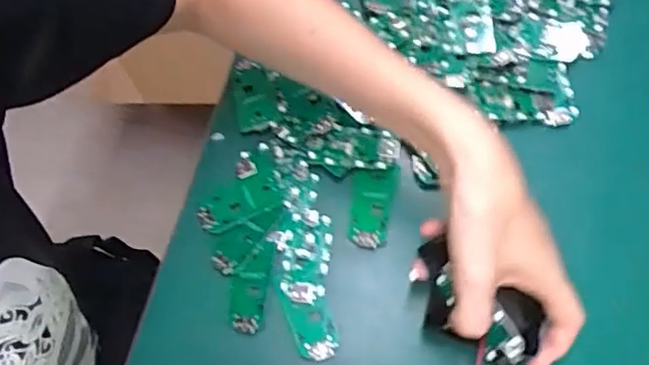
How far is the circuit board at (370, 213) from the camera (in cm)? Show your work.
Edges: (376, 169), (370, 249)
Actual size ≈ 5.6 cm
Apparent size = √((376 − 370)² + (249 − 169)²) = 80 px
Focal length ≈ 600 px
Distance from the camera = focal length × actual size ÷ apparent size = 600 × 5.6 ÷ 80 = 42.0 cm
